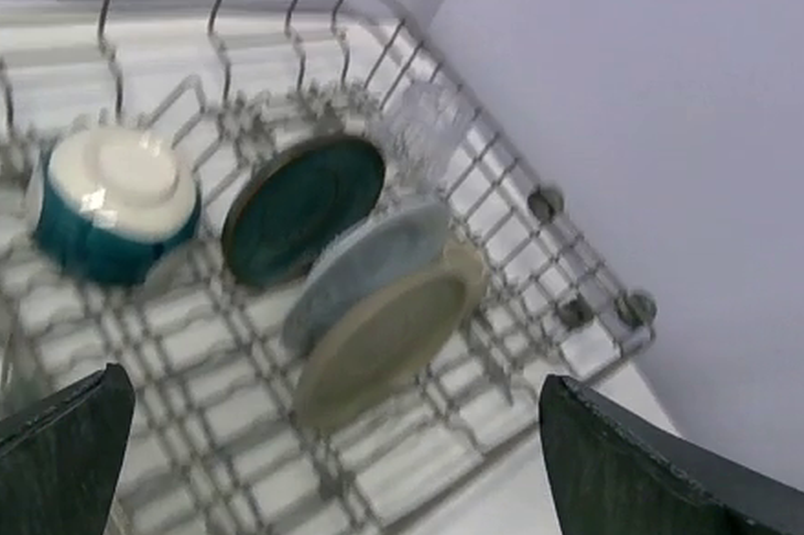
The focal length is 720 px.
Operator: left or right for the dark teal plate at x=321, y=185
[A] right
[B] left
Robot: [B]
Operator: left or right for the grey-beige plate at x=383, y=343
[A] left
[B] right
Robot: [B]
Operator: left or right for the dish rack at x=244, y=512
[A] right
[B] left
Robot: [B]
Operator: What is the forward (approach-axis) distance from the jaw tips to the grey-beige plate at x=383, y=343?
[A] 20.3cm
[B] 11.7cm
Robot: [A]
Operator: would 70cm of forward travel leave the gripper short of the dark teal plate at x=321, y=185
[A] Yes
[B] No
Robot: [B]
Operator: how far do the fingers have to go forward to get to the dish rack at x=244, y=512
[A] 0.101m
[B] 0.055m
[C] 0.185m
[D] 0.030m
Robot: [A]
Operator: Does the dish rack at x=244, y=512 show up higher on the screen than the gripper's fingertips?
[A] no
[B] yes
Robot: [A]
